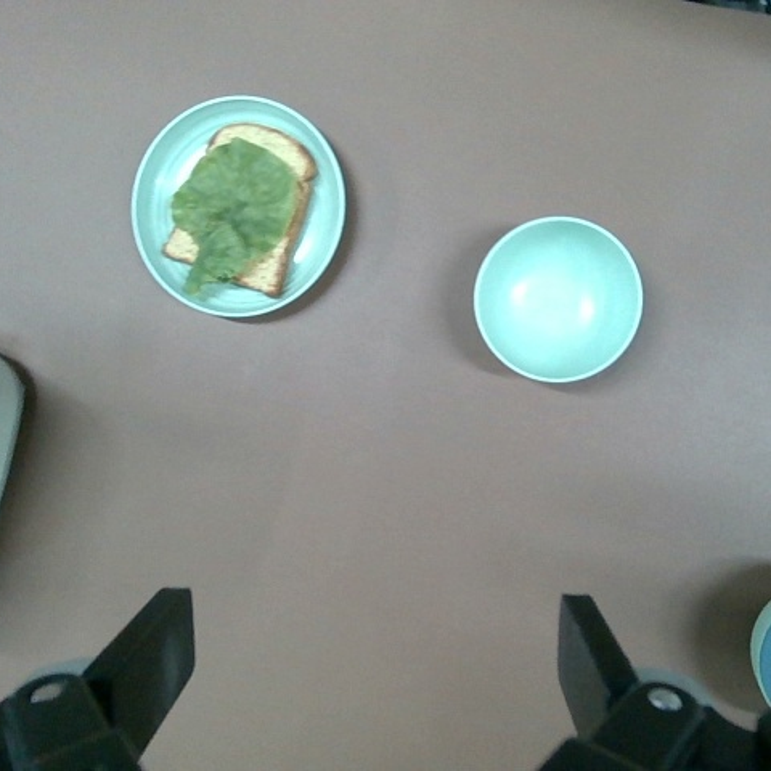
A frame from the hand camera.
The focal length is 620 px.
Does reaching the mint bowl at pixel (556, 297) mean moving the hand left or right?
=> Pretty sure it's right.
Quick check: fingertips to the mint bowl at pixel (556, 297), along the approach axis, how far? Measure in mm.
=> Approximately 396 mm.
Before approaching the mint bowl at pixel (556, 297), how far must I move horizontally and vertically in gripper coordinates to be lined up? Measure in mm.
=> Move the gripper 133 mm to the right and 111 mm up.
